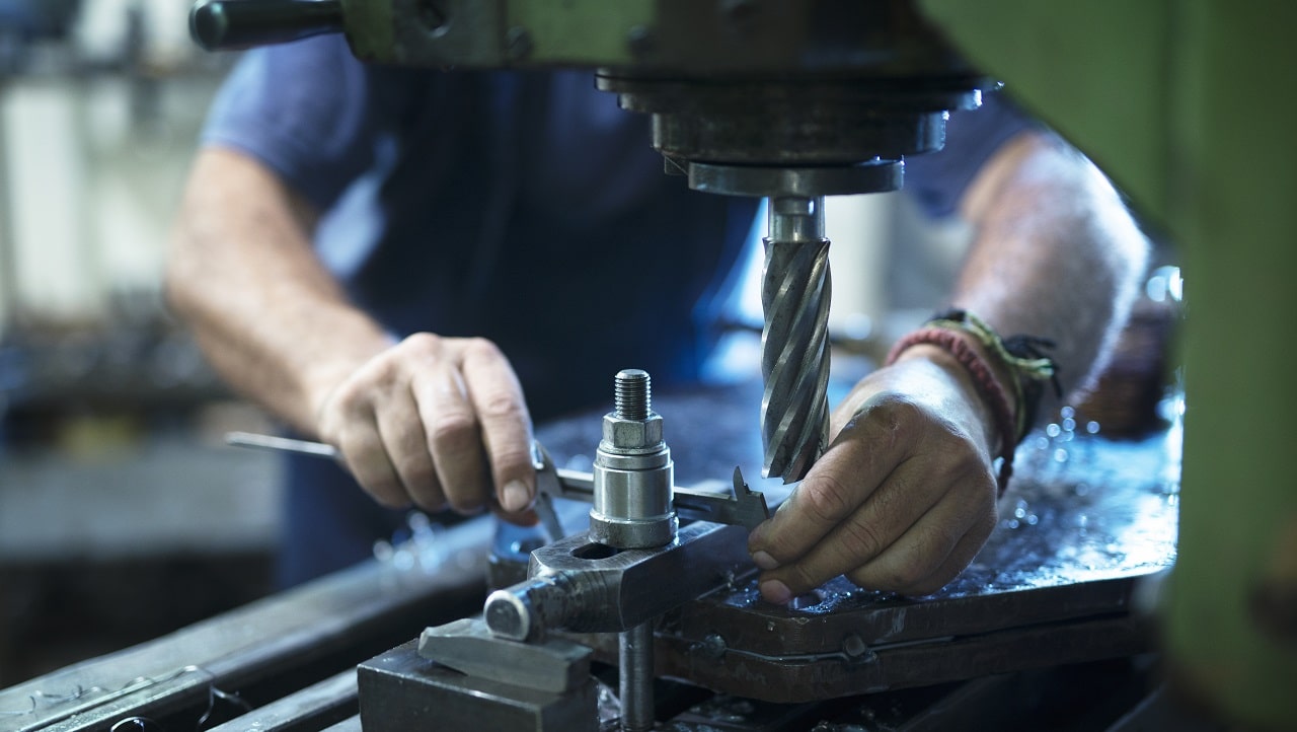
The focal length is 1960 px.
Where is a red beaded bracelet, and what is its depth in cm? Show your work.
Position in the image: (978, 380)
Edges: (930, 327), (1015, 452)
Size in pixels = sqrt((1015 - 930)**2 + (452 - 327)**2) = 151 px
Actual size ~ 7.1 cm
Distance from the camera = focal length * actual size / size in pixels = 1960 * 7.1 / 151 = 92.2 cm
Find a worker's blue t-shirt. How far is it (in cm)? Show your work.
Position in the image: (501, 231)
Edges: (203, 140), (941, 212)
Size in pixels = sqrt((941 - 203)**2 + (212 - 140)**2) = 742 px
Actual size ~ 49.0 cm
Distance from the camera = focal length * actual size / size in pixels = 1960 * 49.0 / 742 = 129.4 cm
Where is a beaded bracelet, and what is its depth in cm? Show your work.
Position in the image: (986, 376)
Edges: (941, 313), (1033, 422)
Size in pixels = sqrt((1033 - 941)**2 + (422 - 313)**2) = 143 px
Actual size ~ 6.8 cm
Distance from the camera = focal length * actual size / size in pixels = 1960 * 6.8 / 143 = 93.2 cm
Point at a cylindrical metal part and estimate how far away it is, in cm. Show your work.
Position in the image: (795, 337)
Edges: (790, 482), (797, 196)
Size in pixels = sqrt((797 - 790)**2 + (482 - 196)**2) = 286 px
Actual size ~ 11.6 cm
Distance from the camera = focal length * actual size / size in pixels = 1960 * 11.6 / 286 = 79.5 cm
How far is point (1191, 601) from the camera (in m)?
0.636
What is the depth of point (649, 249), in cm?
132.2
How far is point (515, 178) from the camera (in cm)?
126.8
